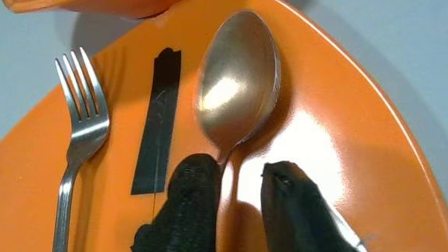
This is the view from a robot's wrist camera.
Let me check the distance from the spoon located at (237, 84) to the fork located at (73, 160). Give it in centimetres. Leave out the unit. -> 9.3
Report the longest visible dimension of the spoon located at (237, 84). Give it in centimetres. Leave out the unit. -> 5.2
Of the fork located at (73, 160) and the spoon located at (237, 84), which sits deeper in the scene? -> fork
